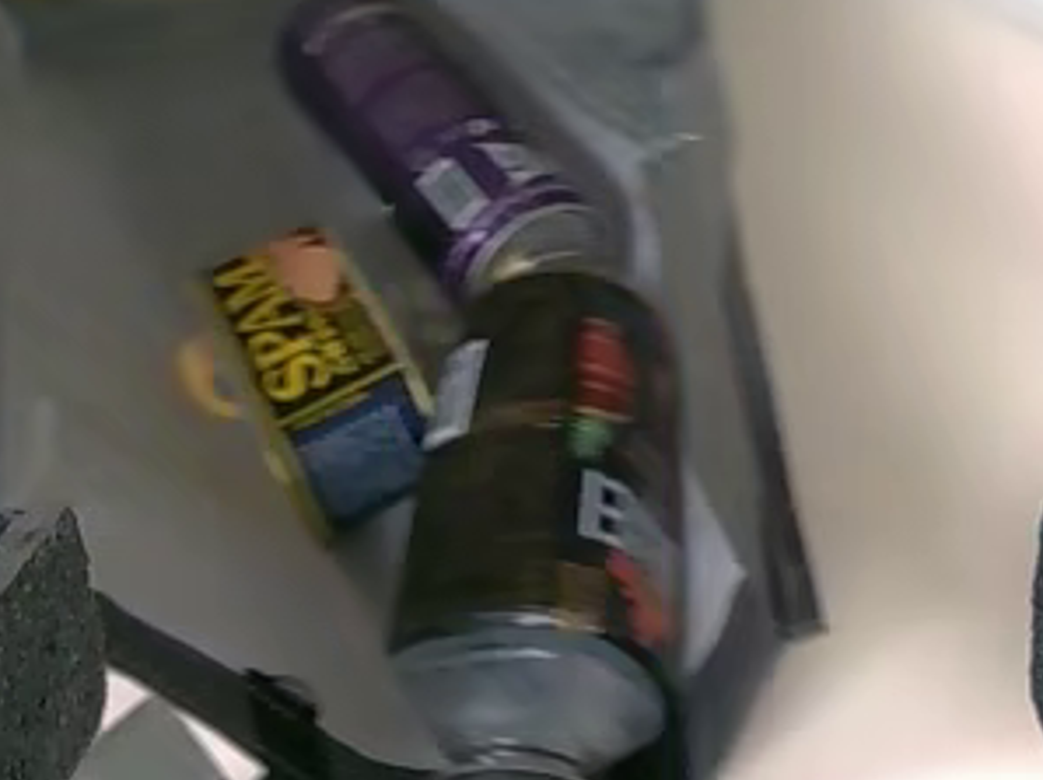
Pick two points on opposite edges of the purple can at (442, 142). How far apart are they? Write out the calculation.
Actual size ~ 4.7 cm
Endpoints: (382, 199), (487, 101)
Size in pixels = sqrt((487 - 382)**2 + (199 - 101)**2) = 144 px
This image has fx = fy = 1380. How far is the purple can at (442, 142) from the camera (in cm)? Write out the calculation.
Depth = focal length * actual size / size in pixels = 1380 * 4.7 / 144 = 45.0 cm
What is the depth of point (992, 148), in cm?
47.2
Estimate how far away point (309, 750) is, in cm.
33.5
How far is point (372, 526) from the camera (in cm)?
42.1
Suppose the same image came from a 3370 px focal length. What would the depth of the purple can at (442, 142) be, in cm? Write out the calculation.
Depth = focal length * actual size / size in pixels = 3370 * 4.7 / 144 = 110.0 cm
